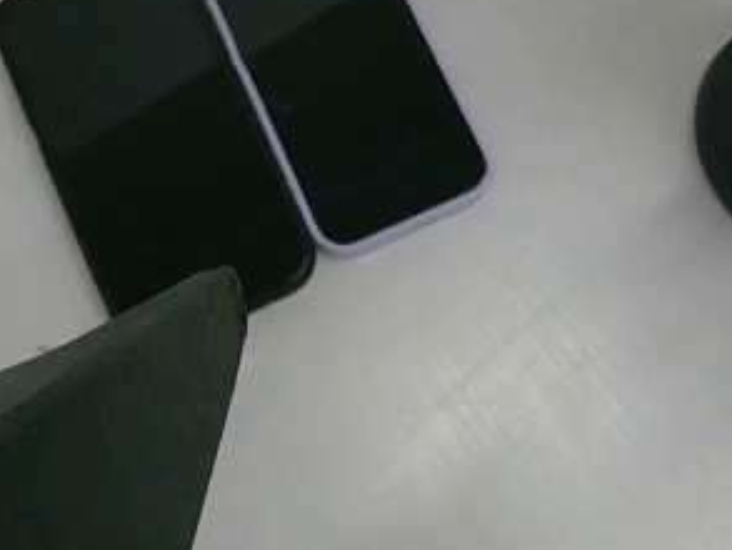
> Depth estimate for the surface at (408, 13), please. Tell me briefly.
I'd estimate 39.2 centimeters.
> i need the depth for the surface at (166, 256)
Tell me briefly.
Estimated at 37.2 centimeters.
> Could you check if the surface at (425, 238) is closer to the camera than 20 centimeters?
No
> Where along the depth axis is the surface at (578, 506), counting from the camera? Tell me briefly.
The depth is 36.3 centimeters.
